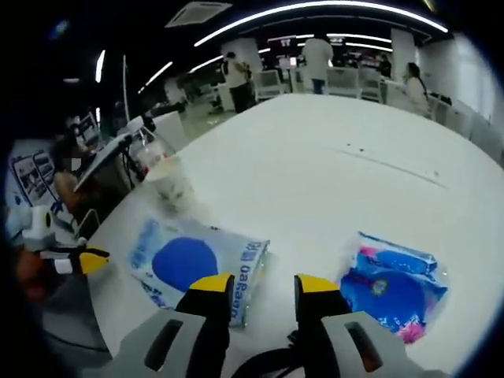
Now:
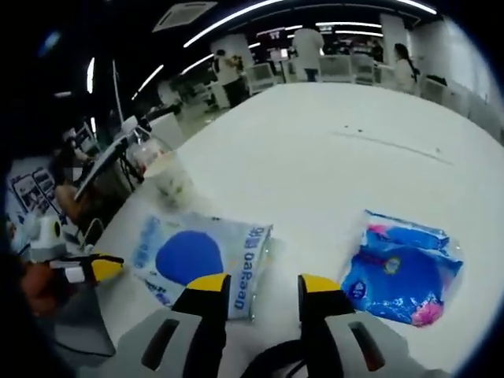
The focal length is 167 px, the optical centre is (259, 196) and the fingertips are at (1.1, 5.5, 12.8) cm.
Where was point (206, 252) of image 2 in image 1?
[203, 260]
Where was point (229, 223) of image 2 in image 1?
[227, 234]
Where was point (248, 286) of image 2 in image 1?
[242, 297]
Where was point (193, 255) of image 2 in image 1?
[190, 261]
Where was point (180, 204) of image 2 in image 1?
[179, 208]
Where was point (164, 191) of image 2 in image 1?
[165, 195]
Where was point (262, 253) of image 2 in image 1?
[258, 266]
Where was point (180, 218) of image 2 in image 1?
[179, 223]
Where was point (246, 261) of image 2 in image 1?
[241, 273]
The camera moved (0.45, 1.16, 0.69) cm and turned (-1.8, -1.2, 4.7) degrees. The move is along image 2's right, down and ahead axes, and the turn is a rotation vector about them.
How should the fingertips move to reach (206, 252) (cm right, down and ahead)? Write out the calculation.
Match in image 1: (203, 260)
Lens distortion: small
Without the rotation = (203, 260) rotated by (1.8, 1.2, -4.7) degrees = (213, 258)
Shift in x = 213 - 206 = 7 px, too small to triangulate
Depth by eye ≈ 18.4 cm
Right of the camera ≈ -6.2 cm
Down from the camera ≈ 6.6 cm
From the fingertips = (right, down, depth) - fingertips = (-6.2, 6.6, 18.4) - (1.1, 5.5, 12.8) = (-7.3, 1.1, 5.6) cm
Between the fingers? no
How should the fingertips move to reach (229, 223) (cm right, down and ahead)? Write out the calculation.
Match in image 1: (227, 234)
Lens distortion: small
Without the rotation = (227, 234) rotated by (1.8, 1.2, -4.7) degrees = (234, 231)
Shift in y = 231 - 223 = 8 px, too small to triangulate
Depth by eye ≈ 20.2 cm
Right of the camera = (x - centre x) · depth / focal length = (229 - 259) · 20.2 / 167 = -3.6 cm
Down from the camera = (y - centre y) · depth / focal length = (223 - 196) · 20.2 / 167 = 3.3 cm
From the fingertips = (right, down, depth) - fingertips = (-3.6, 3.3, 20.2) - (1.1, 5.5, 12.8) = (-4.7, -2.2, 7.4) cm
Between the fingers? no
